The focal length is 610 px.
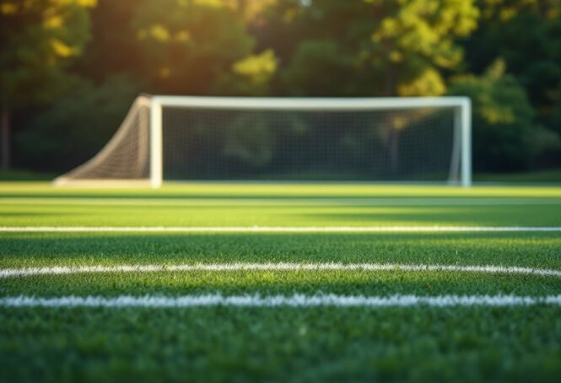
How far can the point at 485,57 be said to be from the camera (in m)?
34.2

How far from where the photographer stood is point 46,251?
3679 millimetres

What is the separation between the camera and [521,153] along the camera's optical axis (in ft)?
84.8

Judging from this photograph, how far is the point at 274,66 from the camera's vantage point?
2951cm

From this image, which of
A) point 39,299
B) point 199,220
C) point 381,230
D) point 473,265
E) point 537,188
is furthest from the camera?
point 537,188

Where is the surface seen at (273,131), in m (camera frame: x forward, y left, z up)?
(27.99, 0.31, 2.76)

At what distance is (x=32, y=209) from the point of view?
7.81 metres

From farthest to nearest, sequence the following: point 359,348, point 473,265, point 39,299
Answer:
point 473,265 → point 39,299 → point 359,348

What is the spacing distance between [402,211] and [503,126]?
2005 centimetres

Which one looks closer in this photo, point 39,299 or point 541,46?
point 39,299

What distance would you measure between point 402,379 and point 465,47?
117ft

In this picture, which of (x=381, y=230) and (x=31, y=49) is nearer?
(x=381, y=230)

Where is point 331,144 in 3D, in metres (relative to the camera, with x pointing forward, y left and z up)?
(28.12, -2.34, 2.16)

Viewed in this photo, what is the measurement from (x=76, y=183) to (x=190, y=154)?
11.1 m

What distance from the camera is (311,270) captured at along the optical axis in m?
2.93

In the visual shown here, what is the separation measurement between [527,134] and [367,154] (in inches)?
272

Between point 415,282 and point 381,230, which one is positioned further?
point 381,230

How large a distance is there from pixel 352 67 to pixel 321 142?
13.6ft

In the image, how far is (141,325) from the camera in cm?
191

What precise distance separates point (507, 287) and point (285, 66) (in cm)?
3274

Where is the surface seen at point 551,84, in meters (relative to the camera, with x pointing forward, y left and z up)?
(32.06, -14.40, 5.67)

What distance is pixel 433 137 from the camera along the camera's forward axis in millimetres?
26288

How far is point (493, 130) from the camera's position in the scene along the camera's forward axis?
84.5ft
